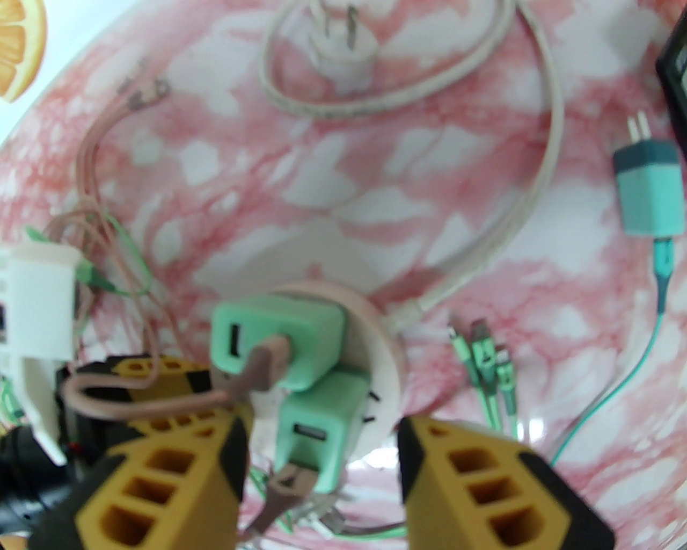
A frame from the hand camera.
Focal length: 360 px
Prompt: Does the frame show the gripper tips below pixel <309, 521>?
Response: No.

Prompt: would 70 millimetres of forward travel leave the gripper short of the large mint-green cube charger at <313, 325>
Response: No.

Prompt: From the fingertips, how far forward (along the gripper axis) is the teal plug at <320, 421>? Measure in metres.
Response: 0.018 metres.

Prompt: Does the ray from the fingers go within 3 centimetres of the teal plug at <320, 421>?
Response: Yes.

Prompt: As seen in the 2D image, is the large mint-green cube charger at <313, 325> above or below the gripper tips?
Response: Above.

